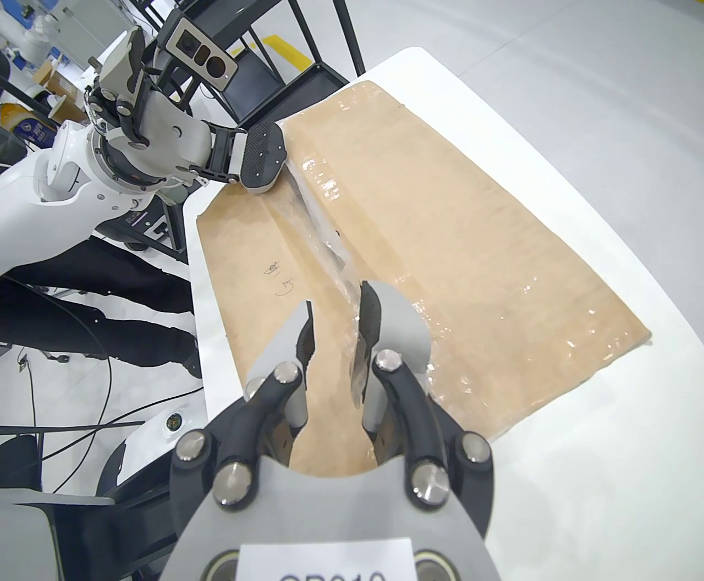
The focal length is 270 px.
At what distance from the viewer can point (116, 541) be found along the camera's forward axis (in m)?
0.555

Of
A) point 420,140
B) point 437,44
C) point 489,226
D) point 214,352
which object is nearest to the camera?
point 489,226

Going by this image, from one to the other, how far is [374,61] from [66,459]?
2.689 metres

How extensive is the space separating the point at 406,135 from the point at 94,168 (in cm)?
28.8

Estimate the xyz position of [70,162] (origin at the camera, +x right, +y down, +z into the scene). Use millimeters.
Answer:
(-267, -128, 244)

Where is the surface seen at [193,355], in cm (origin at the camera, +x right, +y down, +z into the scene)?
(-55.9, 24.8, 101.0)

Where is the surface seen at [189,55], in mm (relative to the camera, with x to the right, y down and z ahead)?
(-136, -213, 222)

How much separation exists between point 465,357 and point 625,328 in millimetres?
87

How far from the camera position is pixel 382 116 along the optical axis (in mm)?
237

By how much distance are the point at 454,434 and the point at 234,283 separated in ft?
0.710

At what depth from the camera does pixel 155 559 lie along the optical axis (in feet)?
1.877

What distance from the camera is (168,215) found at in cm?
89.9

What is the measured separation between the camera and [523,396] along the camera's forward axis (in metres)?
0.130

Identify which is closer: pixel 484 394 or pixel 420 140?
pixel 484 394

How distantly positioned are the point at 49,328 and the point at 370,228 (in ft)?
2.840

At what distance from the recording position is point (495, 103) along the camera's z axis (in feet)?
3.502

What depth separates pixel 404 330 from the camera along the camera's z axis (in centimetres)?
9.1

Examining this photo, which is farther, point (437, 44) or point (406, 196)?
point (437, 44)

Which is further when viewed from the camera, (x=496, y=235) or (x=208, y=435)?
(x=496, y=235)

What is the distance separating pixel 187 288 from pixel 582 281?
3.553 ft

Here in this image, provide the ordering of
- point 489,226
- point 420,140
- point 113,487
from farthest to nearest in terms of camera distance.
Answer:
point 113,487, point 420,140, point 489,226

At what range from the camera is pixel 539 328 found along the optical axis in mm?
141

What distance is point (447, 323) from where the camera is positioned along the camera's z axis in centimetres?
15.3
